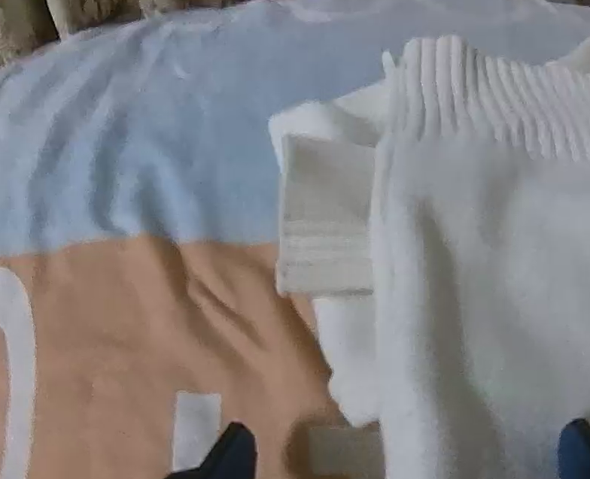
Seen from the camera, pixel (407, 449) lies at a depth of 9.3 cm.
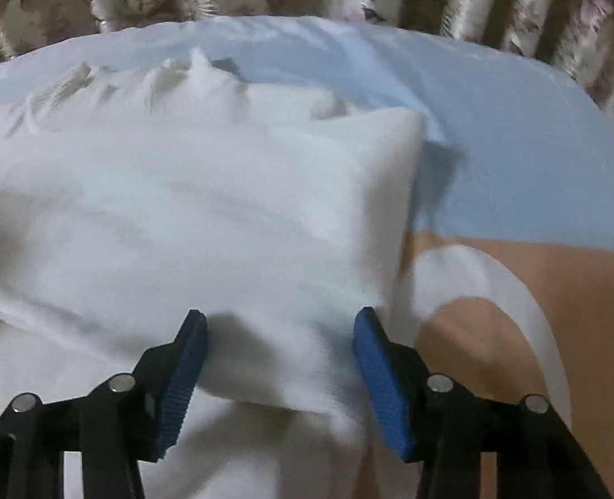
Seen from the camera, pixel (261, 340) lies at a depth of 11.5 cm.
